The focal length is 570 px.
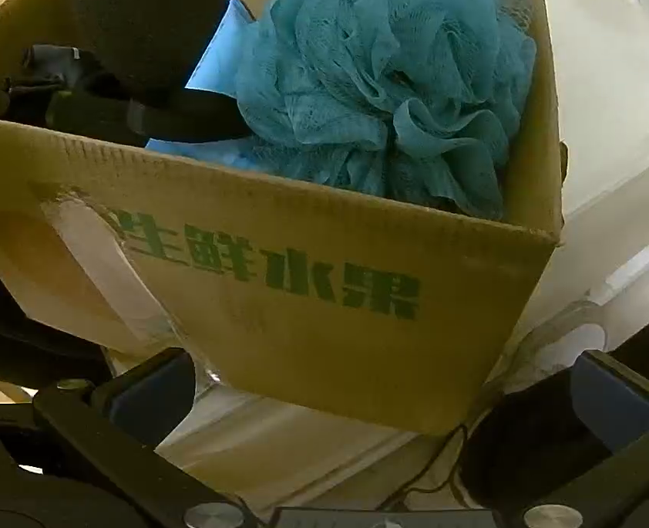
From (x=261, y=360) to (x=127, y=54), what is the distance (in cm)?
16.0

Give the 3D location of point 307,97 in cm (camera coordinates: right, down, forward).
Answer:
(-0.6, -5.6, 19.2)

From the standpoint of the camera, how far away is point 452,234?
0.155 m

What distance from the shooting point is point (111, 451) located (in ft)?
0.240

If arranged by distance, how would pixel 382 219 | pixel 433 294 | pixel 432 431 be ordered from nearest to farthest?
1. pixel 382 219
2. pixel 433 294
3. pixel 432 431

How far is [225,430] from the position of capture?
317mm

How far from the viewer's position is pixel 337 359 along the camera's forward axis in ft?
0.754

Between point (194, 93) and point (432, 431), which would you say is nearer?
point (194, 93)

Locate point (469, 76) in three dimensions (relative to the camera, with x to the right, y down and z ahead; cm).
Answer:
(4.7, -6.1, 17.8)

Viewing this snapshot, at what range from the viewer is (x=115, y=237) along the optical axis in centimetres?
20.5

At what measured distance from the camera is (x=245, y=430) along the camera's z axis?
0.320 m

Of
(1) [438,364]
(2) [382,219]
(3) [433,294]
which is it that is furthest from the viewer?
(1) [438,364]

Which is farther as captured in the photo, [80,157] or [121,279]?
[121,279]

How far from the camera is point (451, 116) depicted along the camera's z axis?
0.181 meters

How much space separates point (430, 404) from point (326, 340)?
6.1 cm

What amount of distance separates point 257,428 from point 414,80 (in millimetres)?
223

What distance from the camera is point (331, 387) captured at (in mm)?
254

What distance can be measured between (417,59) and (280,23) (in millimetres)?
57

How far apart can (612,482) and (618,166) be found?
0.382 metres

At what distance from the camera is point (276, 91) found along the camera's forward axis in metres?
0.199

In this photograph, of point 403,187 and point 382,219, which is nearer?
point 382,219

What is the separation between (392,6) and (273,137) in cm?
6.6

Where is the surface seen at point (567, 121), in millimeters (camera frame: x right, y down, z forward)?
(186, -108, 405)
